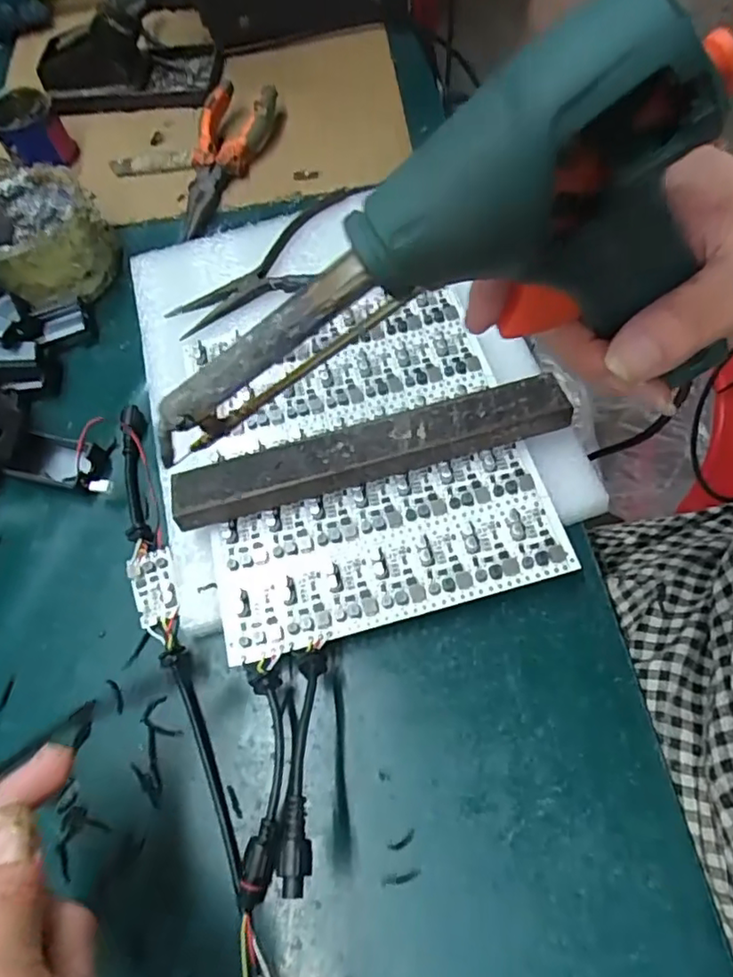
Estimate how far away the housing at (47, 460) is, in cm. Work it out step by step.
Edge pixels: (15, 452), (90, 469)
Real size across the view ≈ 4.5 cm
Size in the image = sqrt((90 - 15)^2 + (469 - 452)^2) = 77 px
Focal length ≈ 610 px
Distance from the camera = focal length * real size / size in the image = 610 * 4.5 / 77 = 35.6 cm
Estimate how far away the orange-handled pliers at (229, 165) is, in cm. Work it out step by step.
Edge pixels: (228, 80), (196, 237)
Real size across the view ≈ 12.0 cm
Size in the image = sqrt((228 - 196)^2 + (237 - 80)^2) = 160 px
Distance from the camera = focal length * real size / size in the image = 610 * 12.0 / 160 = 45.8 cm
